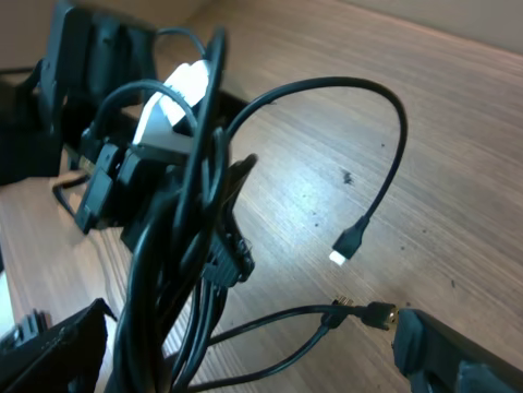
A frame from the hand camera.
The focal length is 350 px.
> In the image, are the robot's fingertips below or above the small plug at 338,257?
below
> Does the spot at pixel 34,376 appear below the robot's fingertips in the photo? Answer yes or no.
yes
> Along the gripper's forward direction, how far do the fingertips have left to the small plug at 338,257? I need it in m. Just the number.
0.272
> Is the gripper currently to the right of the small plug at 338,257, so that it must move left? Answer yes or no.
no
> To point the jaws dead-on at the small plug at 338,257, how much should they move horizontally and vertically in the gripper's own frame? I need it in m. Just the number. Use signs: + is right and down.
[0.094, 0.163]
